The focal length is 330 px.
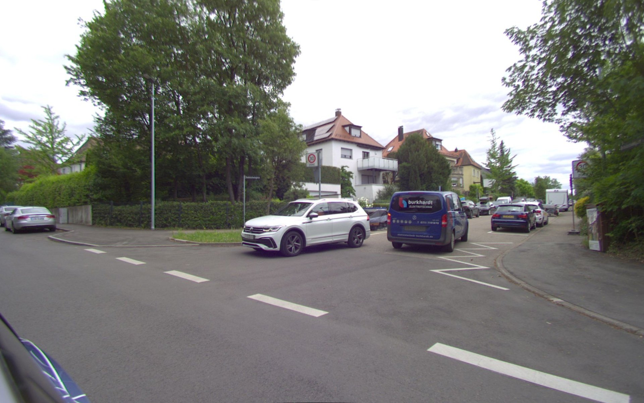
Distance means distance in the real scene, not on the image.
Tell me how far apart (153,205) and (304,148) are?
13.1 meters

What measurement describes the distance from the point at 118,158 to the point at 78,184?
586cm

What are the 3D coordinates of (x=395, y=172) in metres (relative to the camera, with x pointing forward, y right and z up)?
(42.36, 9.92, 3.43)

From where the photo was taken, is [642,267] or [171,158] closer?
[642,267]

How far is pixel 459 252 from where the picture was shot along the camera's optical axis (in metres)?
10.5

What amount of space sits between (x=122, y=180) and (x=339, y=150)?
79.1 feet

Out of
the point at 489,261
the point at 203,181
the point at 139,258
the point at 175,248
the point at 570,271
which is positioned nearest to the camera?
the point at 570,271

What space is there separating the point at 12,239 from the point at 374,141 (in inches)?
1459

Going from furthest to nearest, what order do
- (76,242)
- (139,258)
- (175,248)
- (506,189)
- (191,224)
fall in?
1. (506,189)
2. (191,224)
3. (76,242)
4. (175,248)
5. (139,258)

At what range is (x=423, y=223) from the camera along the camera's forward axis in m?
9.40

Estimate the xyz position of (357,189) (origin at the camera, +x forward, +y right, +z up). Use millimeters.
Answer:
(40622, 4850, 1247)

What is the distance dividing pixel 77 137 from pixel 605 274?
54.4 m

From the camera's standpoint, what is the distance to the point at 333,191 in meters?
32.5

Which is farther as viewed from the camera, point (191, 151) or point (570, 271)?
point (191, 151)

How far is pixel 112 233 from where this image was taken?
655 inches

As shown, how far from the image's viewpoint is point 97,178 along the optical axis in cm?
2139

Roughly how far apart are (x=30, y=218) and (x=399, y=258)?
19.2 meters

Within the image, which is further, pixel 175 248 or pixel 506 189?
pixel 506 189

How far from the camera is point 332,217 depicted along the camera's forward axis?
10580mm

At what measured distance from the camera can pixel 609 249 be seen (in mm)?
9167

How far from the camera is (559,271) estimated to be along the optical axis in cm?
707

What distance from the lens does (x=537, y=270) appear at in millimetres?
7251

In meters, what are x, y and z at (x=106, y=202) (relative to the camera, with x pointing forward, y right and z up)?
(22.15, -13.93, -0.10)
